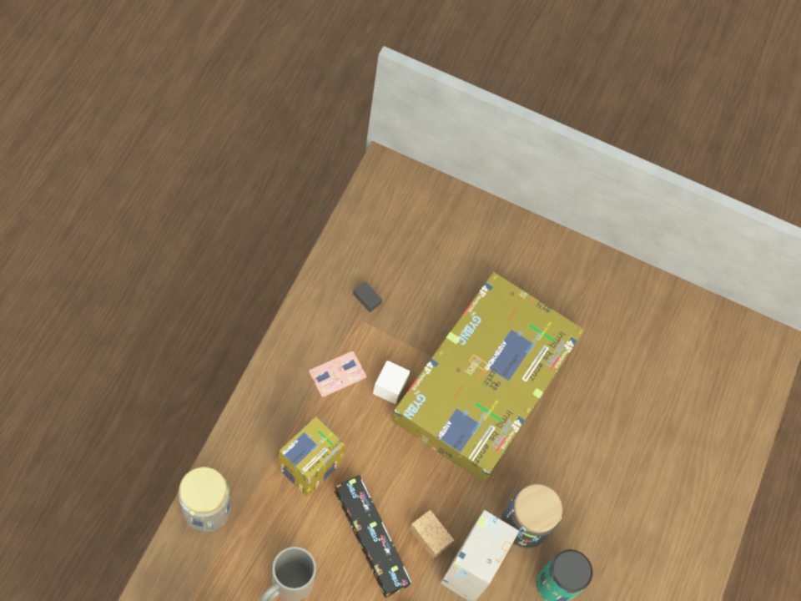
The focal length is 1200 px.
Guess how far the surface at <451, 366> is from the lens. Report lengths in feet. 6.7
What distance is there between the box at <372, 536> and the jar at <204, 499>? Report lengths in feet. 0.9
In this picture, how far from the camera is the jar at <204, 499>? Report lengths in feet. 6.0
